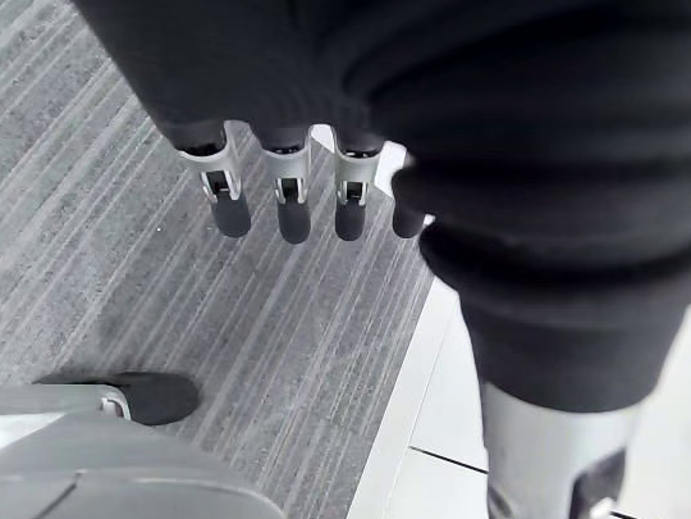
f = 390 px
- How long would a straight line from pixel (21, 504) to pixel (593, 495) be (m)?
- 0.172m
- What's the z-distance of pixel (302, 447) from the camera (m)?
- 0.598m
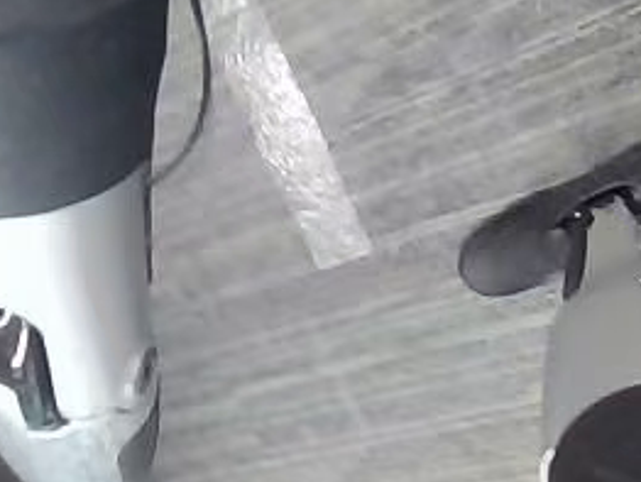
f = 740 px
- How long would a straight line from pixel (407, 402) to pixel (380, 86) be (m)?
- 0.311m
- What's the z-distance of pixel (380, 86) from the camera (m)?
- 0.671m
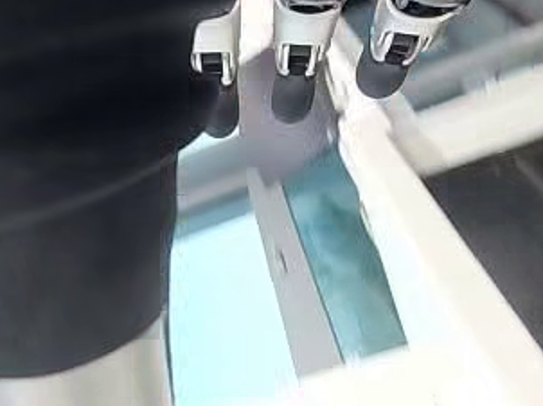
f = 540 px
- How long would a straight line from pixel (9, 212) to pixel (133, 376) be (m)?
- 0.029m
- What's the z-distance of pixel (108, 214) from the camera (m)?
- 0.065m
